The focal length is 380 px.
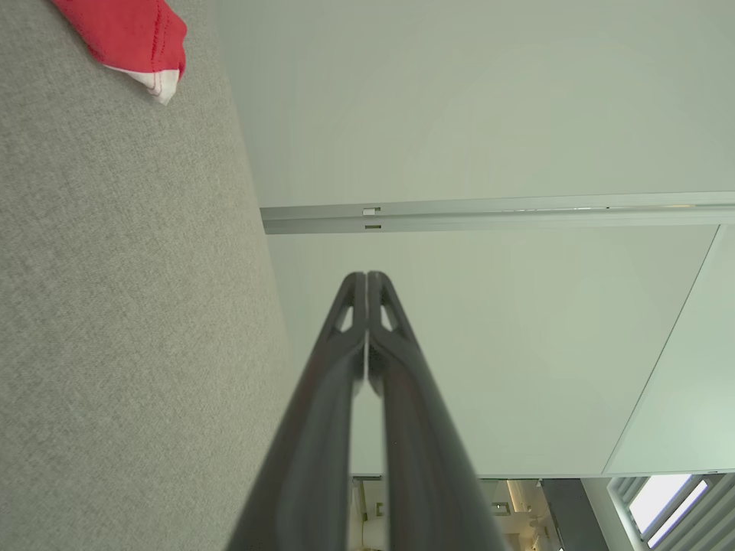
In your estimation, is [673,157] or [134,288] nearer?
[134,288]

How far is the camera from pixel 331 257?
85.3 cm

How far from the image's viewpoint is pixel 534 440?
1.208 meters

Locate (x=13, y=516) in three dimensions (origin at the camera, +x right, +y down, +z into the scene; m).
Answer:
(-0.140, 0.096, 0.137)

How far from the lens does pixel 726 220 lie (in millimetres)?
766

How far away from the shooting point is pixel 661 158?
0.690 m

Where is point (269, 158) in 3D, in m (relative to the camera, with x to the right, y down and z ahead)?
(-0.192, -0.232, 0.717)

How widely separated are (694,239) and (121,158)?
102.9 centimetres

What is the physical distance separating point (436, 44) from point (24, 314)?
64.9cm

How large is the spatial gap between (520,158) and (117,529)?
0.747 meters

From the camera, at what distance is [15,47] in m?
0.131

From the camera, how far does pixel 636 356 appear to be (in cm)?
100.5

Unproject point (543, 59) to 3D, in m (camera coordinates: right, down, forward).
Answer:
(0.290, -0.355, 0.598)

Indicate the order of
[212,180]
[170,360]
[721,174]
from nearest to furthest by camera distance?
[170,360], [212,180], [721,174]

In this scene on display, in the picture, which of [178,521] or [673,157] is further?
[673,157]

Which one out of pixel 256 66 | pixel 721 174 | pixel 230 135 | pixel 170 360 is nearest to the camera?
pixel 170 360

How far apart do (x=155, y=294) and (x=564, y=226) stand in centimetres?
79.0

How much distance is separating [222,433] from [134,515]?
103 millimetres

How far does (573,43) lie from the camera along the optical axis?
1.915ft

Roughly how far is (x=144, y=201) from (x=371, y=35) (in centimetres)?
53.5

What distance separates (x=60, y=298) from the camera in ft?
0.512

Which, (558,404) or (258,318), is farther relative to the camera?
(558,404)

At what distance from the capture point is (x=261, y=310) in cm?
40.6
